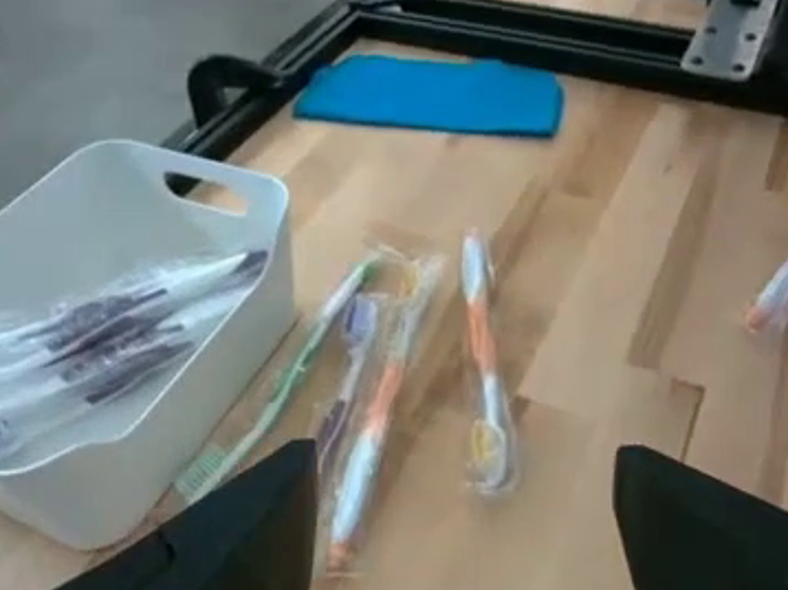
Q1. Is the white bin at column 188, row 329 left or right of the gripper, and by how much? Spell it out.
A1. left by twelve centimetres

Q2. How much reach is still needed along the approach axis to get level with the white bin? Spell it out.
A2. twenty-five centimetres

